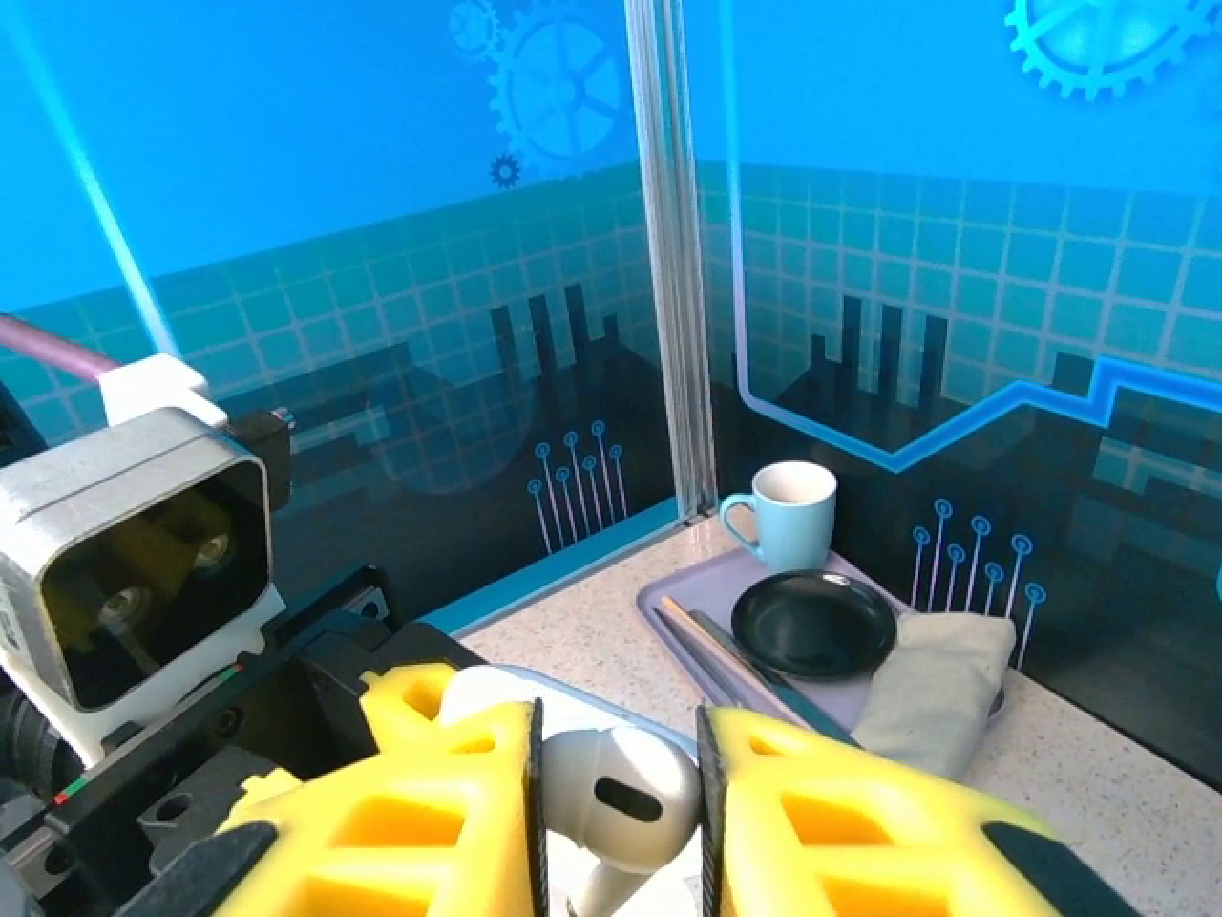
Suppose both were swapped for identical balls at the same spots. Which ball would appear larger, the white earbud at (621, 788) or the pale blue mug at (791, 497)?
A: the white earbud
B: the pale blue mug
A: the white earbud

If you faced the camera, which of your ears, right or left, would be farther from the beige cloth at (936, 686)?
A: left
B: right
B: right

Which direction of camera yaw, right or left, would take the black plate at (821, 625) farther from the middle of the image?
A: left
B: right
A: left

